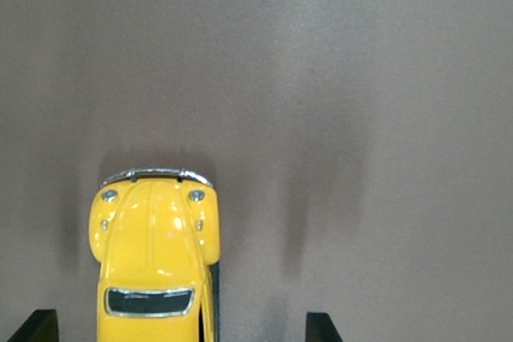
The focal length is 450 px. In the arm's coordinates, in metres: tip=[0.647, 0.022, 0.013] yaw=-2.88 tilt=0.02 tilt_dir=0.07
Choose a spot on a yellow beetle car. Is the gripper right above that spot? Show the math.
Yellow beetle car: pixel (152, 228)
Going straight down, the gripper lands at: (186, 324)
Offset right in the picture ≈ -0.010 m
Offset up in the picture ≈ 0.039 m
Picture right, in the arm's axes = (cos(yaw), sin(yaw)) = (cos(-2.88), sin(-2.88)) = (-0.966, -0.259)
Picture up, in the arm's axes = (-sin(yaw), cos(yaw)) = (0.259, -0.966)
Move = offset right · picture right + offset up · picture up = -0.010 · (-0.966, -0.259) + 0.039 · (0.259, -0.966) = (0.020, -0.035) m
Target = tip + move = (0.647, 0.022) + (0.020, -0.035) = (0.667, -0.013) m
Length of the move = √(0.020² + (-0.035)²) = 0.040 m
Lined up (within 0.02 m)? 0.040 ≥ 0.02, so no
